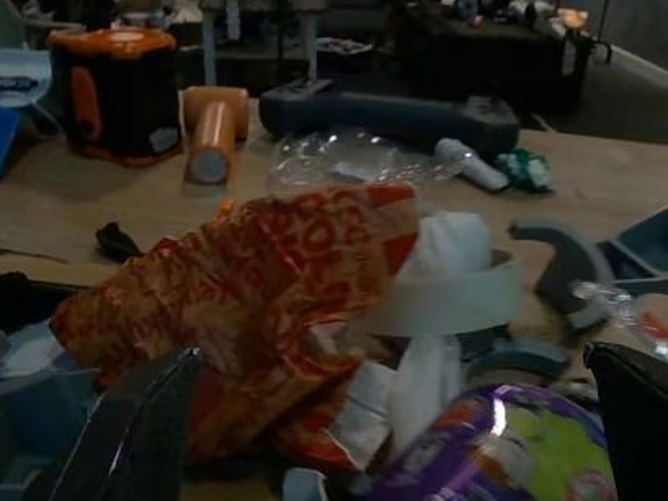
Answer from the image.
<question>Tell me the distance between the camera and the surface at 556,291.</question>
<answer>Estimated at 324 millimeters.</answer>
<question>How far is the surface at 128,43 from where the picture was taken?</question>
<answer>Depth: 472 millimeters.</answer>
<question>What is the depth value of the surface at 515,312?</question>
<answer>The surface at 515,312 sits about 290 millimeters away.</answer>
